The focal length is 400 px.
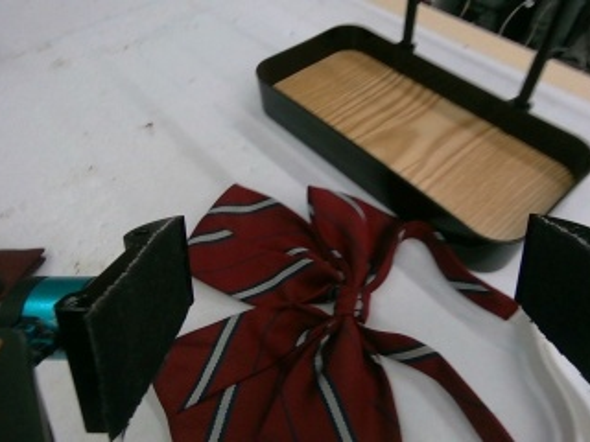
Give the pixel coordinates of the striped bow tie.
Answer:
(327,323)

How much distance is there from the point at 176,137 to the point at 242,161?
0.177ft

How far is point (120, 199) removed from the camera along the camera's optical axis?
24.5cm

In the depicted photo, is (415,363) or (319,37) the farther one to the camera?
(319,37)

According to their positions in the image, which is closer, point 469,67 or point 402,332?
point 402,332

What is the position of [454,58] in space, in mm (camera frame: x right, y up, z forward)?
(130, 133, 319)

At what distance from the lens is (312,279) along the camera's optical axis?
194 mm

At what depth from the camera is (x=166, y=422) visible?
0.17 m

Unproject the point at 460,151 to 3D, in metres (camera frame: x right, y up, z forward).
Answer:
(0.102, 0.043, 0.242)

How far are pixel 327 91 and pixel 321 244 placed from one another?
0.13 meters

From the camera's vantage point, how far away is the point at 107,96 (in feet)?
1.01

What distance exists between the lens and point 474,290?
0.19 metres

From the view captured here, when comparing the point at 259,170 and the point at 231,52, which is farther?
the point at 231,52

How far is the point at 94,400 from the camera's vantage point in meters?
0.06

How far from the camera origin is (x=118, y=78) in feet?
1.06

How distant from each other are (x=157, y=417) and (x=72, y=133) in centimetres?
20.8

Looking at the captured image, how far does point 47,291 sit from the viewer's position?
72mm

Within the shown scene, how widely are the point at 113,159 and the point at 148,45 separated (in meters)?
0.14
